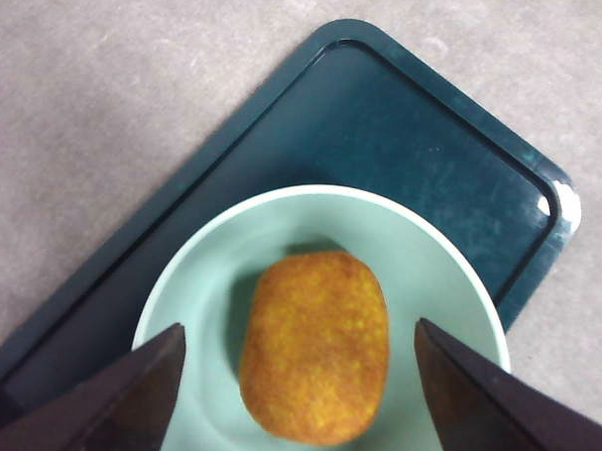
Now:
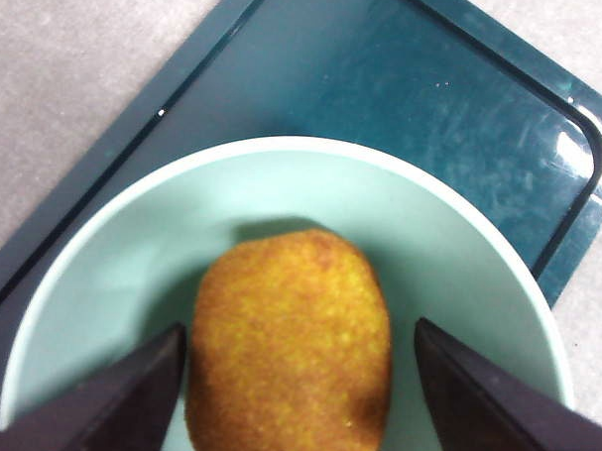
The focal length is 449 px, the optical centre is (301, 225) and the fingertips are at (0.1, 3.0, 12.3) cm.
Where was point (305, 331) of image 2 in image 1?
[333, 317]
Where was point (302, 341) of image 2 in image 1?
[332, 323]
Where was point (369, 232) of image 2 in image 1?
[376, 253]
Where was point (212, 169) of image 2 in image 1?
[273, 205]
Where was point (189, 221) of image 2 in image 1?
[251, 239]
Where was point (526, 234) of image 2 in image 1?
[493, 268]
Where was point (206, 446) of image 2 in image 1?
[258, 394]
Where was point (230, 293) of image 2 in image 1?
[283, 287]
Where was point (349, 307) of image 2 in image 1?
[363, 304]
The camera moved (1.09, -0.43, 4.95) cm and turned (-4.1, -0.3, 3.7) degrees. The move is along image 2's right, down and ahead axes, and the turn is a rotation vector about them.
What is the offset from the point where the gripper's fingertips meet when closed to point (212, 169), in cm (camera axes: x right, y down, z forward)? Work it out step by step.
In image 1: (273, 205)
Lens distortion: small
Corrected for the turn = (273, 205) rotated by (4.1, 0.3, -3.7) degrees = (273, 174)
Parallax in x = 273 - 212 = 61 px
Pixels from centre = 273 - 301 = -28 px
Depth = (focal length · move right - pixels from centre · move ahead) / parallax = (449 · 1.09 - (-28) · 4.95) / 61 = (489.41 - (-138.6)) / 61 = 628.01 / 61 = 10.3 cm
Right of the camera = (x - centre x) · depth / focal length = (212 - 301) · 10.3 / 449 = -2.0 cm
Down from the camera = (y - centre y) · depth / focal length = (169 - 225) · 10.3 / 449 = -1.3 cm
From the fingertips = (right, down, depth) - fingertips = (-2.0, -1.3, 10.3) - (0.1, 3.0, 12.3) = (-2.1, -4.3, -2.0) cm
Between the fingers? no
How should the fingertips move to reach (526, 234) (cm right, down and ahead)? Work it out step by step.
In image 1: (493, 268)
Lens distortion: small
Corrected for the turn = (493, 268) rotated by (4.1, 0.3, -3.7) degrees = (496, 223)
Parallax in x = 496 - 526 = -30 px
Pixels from centre = 496 - 301 = 195 px
Depth = (focal length · move right - pixels from centre · move ahead) / parallax = (449 · 1.09 - 195 · 4.95) / (-30) = (489.41 - 965.25) / (-30) = -475.84 / (-30) = 15.9 cm
Right of the camera = (x - centre x) · depth / focal length = (526 - 301) · 15.9 / 449 = 8.0 cm
Down from the camera = (y - centre y) · depth / focal length = (234 - 225) · 15.9 / 449 = 0.3 cm
From the fingertips = (right, down, depth) - fingertips = (8.0, 0.3, 15.9) - (0.1, 3.0, 12.3) = (7.9, -2.7, 3.6) cm
Between the fingers? no
